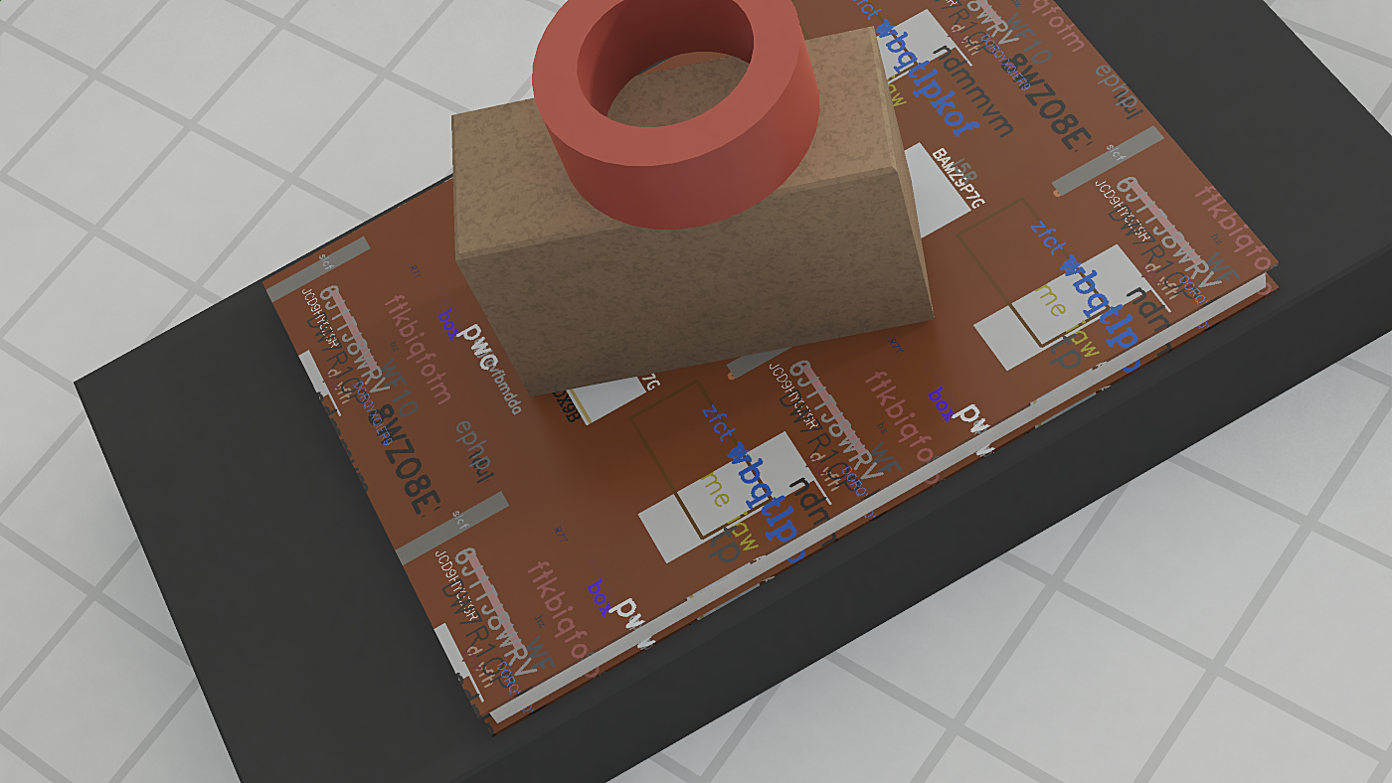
Along the camera's viewing axis, the box @ column 702, row 281 is 429 mm out.
The camera sees the surface at column 455, row 645 at a depth of 433 mm.
The surface at column 363, row 490 appears at a camera distance of 468 mm.
The range from the camera to the surface at column 743, row 654 is 444 mm.
The distance from the camera to the surface at column 381, row 686 is 443 mm.
A string stretched from the box @ column 702, row 281 to the surface at column 15, row 426 would measure 196 mm.
The range from the camera to the surface at column 15, row 426 is 538 mm.
The real-world distance between the surface at column 381, row 686 and the surface at column 609, row 176 is approximately 113 mm.
